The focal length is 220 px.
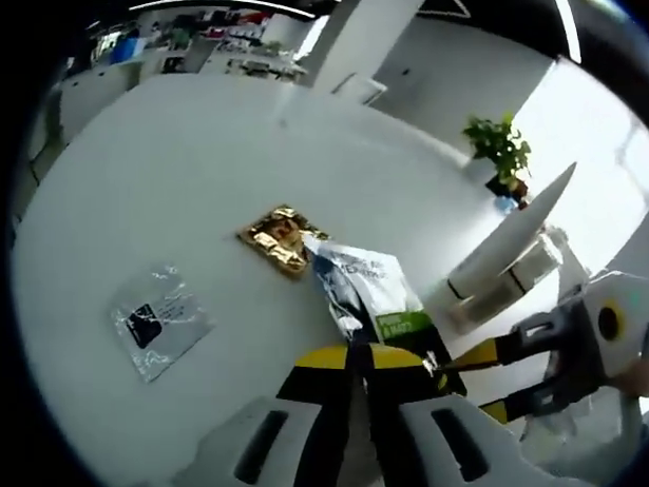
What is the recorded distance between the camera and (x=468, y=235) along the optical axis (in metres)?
0.340

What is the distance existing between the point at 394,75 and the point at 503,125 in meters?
2.357

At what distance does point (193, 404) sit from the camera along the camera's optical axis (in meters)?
0.083

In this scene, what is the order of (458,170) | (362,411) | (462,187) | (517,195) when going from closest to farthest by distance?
(362,411)
(462,187)
(458,170)
(517,195)

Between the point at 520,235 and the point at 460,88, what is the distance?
2737 mm

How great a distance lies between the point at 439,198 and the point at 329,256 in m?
0.348

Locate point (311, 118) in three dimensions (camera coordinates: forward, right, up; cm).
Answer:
(45.8, -3.6, 28.7)

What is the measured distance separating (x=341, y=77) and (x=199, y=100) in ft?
7.739

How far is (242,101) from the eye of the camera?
41.4cm

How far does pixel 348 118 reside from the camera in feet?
1.927

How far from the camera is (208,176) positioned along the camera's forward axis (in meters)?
0.209

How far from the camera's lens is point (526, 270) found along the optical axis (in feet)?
0.393

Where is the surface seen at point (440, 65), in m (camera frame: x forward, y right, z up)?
(1.770, 1.298, 2.171)

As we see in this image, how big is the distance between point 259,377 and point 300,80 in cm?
296.1

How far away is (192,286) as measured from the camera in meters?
0.131

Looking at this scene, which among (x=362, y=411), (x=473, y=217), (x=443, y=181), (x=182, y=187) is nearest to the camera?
(x=362, y=411)

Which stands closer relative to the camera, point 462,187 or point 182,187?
point 182,187

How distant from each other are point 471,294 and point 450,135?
101.26 inches

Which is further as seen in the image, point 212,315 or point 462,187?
point 462,187

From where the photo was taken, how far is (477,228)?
390 millimetres

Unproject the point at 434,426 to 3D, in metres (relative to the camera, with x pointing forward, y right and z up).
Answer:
(0.040, 0.028, -0.051)

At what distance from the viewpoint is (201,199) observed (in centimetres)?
18.4

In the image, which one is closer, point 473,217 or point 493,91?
point 473,217
